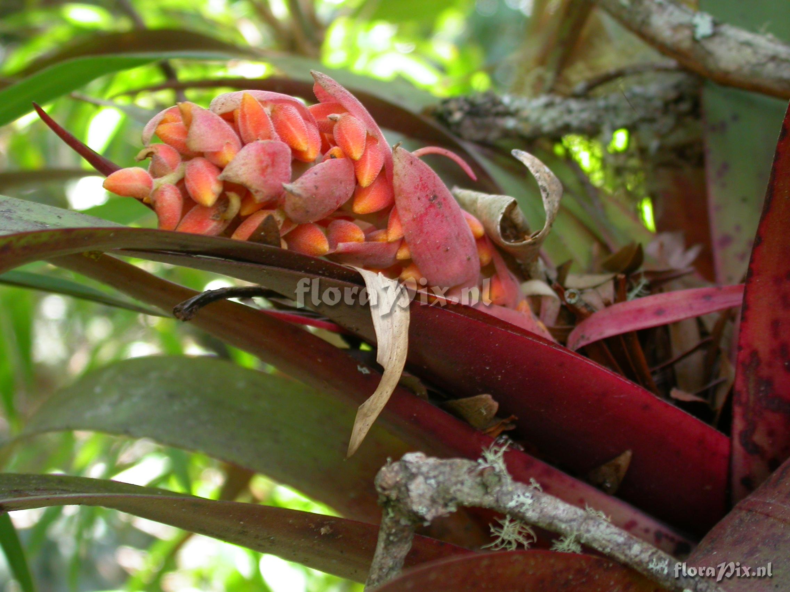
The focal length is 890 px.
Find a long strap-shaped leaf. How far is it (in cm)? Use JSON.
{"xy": [356, 388], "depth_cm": 30.2}
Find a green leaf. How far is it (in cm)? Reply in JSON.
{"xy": [231, 423], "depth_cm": 36.6}
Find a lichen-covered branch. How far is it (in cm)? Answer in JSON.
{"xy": [574, 113], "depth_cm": 45.2}
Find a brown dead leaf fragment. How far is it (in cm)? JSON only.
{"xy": [385, 346], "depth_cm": 25.9}
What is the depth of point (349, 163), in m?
0.275
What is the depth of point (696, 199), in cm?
44.9
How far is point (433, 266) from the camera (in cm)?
29.4
